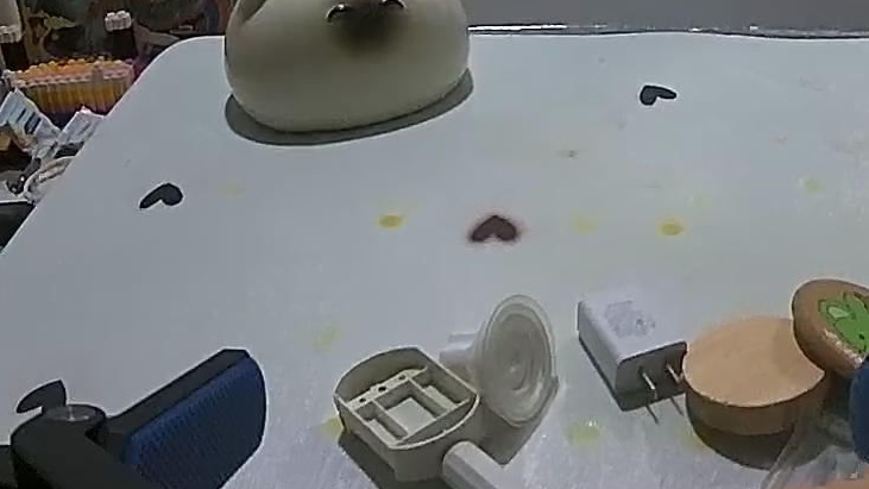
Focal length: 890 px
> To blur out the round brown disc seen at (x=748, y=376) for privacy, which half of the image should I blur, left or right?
right
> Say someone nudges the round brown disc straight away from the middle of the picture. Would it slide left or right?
right
